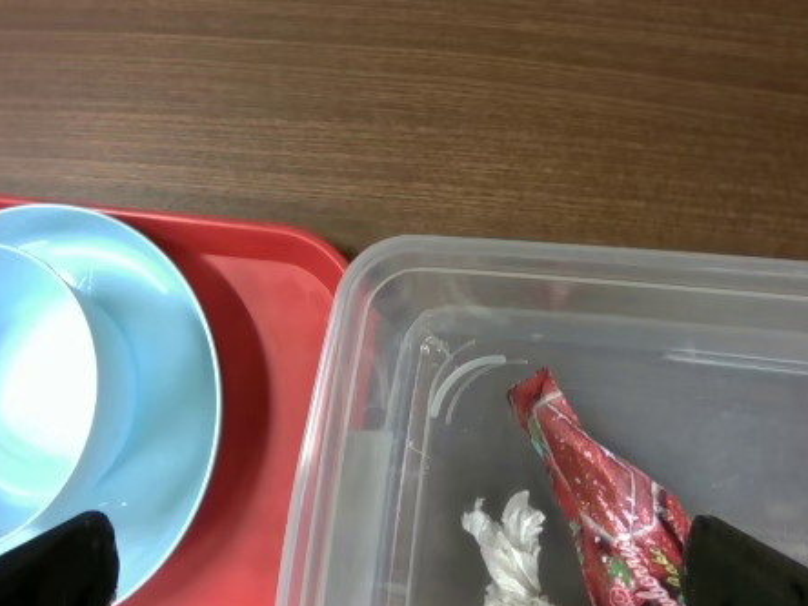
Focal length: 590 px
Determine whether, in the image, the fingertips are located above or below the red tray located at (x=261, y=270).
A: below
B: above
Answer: A
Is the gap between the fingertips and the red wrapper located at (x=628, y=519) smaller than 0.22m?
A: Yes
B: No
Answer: A
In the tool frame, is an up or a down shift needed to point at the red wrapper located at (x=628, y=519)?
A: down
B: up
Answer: A
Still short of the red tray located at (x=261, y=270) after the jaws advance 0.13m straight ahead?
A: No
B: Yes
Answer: B
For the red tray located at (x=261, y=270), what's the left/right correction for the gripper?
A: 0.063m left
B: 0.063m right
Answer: A
